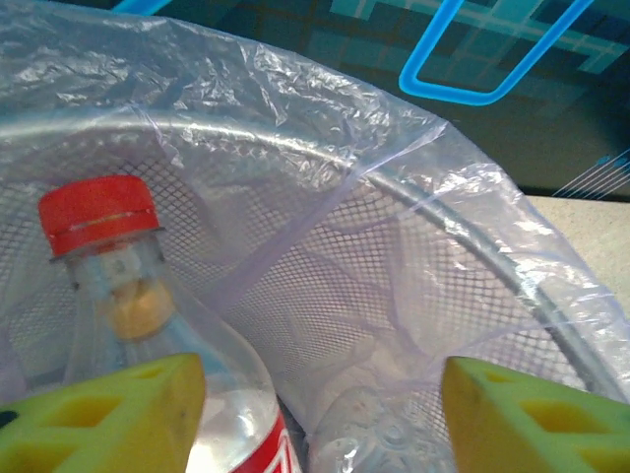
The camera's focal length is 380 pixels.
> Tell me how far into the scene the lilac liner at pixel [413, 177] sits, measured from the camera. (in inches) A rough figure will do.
Depth: 5 inches.
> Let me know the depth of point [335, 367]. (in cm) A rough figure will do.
I'd say 23 centimetres.
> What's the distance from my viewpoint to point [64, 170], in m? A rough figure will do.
0.11 metres, roughly.
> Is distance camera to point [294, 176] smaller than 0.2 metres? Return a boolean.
True
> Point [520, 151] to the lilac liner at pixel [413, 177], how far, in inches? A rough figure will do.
Close to 18 inches.
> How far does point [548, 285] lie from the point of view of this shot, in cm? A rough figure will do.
Close to 12 centimetres.
